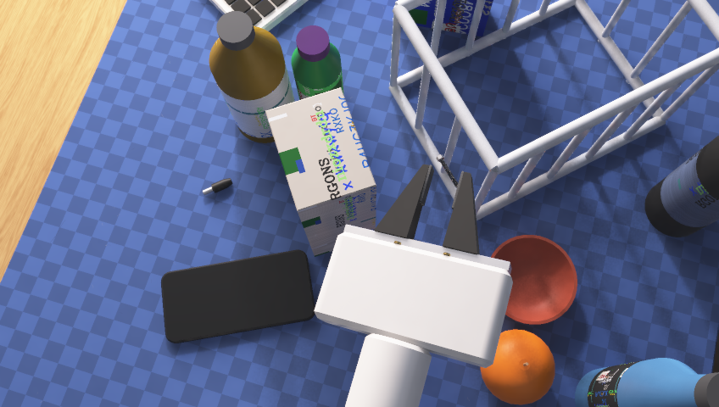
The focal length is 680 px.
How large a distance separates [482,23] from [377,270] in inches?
15.16

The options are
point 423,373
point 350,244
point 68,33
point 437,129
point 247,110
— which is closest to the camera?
point 423,373

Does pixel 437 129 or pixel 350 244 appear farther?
pixel 437 129

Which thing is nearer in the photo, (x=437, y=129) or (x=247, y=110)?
(x=247, y=110)

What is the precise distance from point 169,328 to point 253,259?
4.07 inches

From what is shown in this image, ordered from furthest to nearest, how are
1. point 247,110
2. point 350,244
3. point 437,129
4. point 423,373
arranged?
point 437,129
point 247,110
point 350,244
point 423,373

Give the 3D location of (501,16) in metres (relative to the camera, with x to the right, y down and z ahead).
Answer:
(0.159, -0.209, 0.758)

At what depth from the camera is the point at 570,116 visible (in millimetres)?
722

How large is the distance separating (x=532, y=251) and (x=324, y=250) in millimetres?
205

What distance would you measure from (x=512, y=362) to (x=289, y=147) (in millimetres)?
268

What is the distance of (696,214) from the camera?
0.613 metres

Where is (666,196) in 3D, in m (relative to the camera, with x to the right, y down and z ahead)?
(0.290, -0.007, 0.641)

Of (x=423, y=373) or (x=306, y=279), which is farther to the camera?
(x=306, y=279)

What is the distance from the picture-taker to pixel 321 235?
614 mm

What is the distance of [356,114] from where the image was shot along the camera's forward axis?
72.7cm

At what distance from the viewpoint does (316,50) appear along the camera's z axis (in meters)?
0.610

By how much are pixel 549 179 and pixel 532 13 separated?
0.631ft

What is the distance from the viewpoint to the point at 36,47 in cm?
160.8

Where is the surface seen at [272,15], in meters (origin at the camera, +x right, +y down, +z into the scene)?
(-0.096, -0.207, 0.748)

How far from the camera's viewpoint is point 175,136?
72.4 centimetres

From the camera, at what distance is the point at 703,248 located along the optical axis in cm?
67.8

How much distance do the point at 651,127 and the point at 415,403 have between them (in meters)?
0.438

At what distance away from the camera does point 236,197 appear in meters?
0.702
